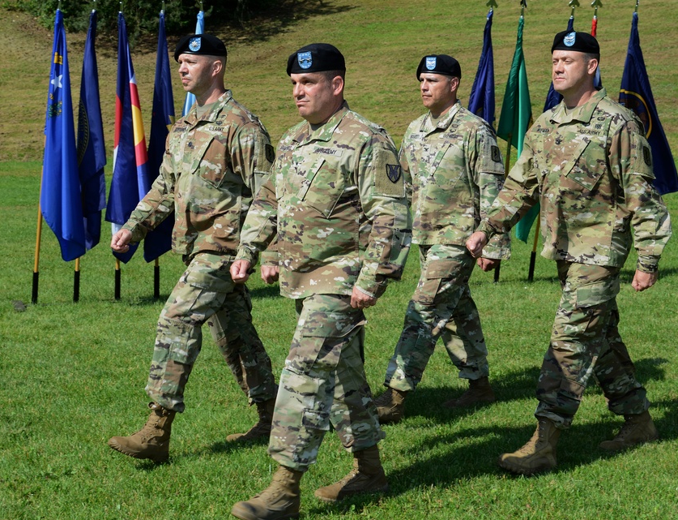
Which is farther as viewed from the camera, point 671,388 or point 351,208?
point 671,388

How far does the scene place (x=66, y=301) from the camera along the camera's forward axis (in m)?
10.9

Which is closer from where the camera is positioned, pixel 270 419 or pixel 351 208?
pixel 351 208

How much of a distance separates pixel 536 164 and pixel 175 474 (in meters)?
2.96

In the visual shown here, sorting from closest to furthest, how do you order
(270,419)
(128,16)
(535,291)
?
(270,419) < (535,291) < (128,16)

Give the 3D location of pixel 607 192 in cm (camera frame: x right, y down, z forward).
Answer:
(164, -41, 555)

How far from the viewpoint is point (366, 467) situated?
5.10 metres

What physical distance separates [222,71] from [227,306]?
5.10ft

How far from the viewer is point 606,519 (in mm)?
4756

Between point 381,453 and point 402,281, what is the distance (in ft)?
20.2

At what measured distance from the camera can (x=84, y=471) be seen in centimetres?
549

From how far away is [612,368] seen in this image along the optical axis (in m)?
5.81

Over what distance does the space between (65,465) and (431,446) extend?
2.31m

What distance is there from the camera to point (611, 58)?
113 ft

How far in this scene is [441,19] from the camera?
43030mm

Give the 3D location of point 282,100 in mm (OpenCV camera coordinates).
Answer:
(-2092, -5890, 33612)

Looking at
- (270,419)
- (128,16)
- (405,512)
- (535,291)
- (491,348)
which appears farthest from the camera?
(128,16)

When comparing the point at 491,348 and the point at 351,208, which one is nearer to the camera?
the point at 351,208

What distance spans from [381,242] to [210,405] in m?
2.72

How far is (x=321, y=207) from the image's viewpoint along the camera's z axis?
4894mm

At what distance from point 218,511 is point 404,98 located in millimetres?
28637

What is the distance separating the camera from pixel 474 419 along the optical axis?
6.55 metres

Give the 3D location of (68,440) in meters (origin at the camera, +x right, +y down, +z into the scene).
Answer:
(-1.78, 1.19, 6.04)
